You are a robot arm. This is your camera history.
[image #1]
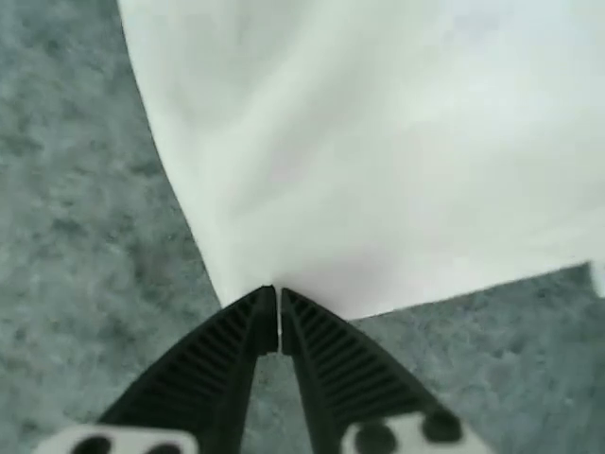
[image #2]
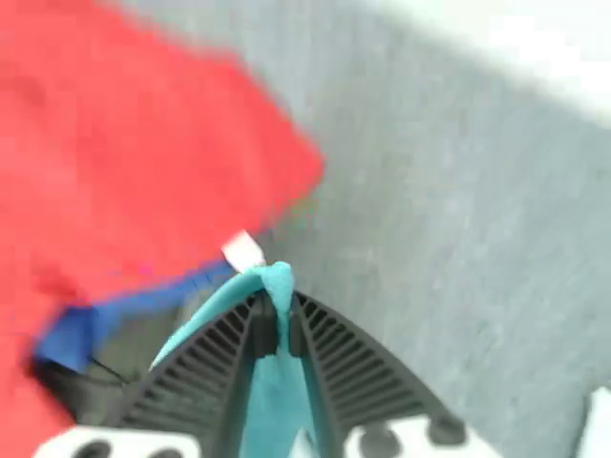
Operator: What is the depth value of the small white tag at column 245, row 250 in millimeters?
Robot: 222
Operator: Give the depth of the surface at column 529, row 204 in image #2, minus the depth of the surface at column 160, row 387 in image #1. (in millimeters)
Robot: 180
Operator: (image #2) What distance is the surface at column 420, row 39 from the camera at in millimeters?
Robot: 244
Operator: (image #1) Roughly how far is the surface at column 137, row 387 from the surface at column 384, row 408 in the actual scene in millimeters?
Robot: 51
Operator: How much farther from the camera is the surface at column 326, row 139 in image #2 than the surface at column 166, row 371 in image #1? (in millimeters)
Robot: 137
